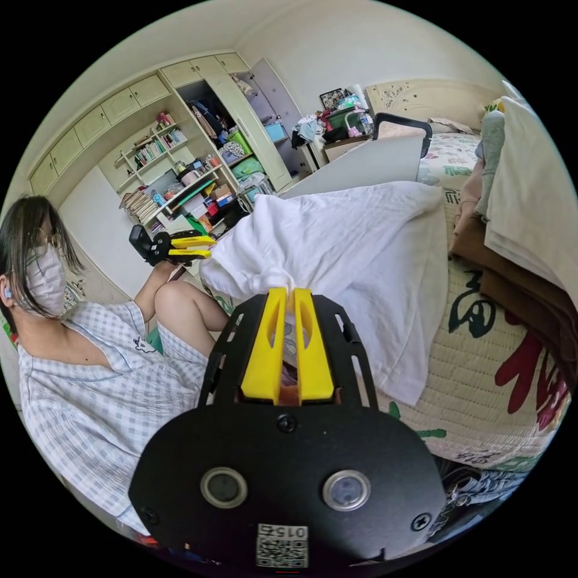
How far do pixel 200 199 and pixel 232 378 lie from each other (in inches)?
105.33

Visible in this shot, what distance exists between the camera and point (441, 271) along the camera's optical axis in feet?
0.48

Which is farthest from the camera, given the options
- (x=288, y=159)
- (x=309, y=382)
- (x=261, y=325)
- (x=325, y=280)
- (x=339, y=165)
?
(x=288, y=159)

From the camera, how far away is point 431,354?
0.395ft

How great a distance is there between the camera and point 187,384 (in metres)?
0.33

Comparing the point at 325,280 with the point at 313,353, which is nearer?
the point at 313,353

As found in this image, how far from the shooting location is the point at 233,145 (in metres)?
1.72

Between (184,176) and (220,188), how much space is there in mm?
514

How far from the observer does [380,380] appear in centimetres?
13.0

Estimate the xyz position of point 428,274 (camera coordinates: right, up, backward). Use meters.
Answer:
(0.156, 0.021, -0.152)

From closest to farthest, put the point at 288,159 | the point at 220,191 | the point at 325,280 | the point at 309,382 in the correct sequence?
the point at 309,382 → the point at 325,280 → the point at 220,191 → the point at 288,159

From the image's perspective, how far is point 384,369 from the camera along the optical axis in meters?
0.13

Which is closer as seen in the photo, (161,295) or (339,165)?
(161,295)

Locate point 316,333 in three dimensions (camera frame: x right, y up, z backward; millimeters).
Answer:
(14, -20, -83)

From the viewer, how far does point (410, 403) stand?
0.11 meters

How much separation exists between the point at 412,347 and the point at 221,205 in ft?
8.17

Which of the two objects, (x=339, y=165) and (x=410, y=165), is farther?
(x=339, y=165)

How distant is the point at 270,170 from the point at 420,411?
9.334ft

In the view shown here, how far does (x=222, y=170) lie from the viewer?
179.3 centimetres

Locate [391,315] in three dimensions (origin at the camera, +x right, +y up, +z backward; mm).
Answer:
(101, -21, -149)

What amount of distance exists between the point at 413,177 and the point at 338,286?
1.237 feet

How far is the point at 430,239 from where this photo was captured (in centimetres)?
17.5

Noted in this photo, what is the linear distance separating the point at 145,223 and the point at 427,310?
2.38 meters
